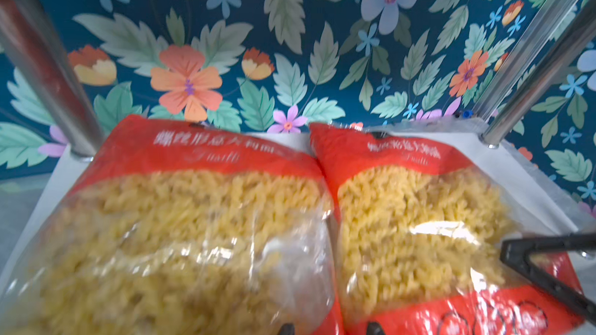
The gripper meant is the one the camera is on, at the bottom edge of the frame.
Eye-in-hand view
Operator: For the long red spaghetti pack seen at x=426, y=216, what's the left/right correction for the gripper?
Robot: Just about 6.8 centimetres right.
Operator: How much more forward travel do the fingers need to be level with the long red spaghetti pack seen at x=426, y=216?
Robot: 9.5 centimetres ahead.
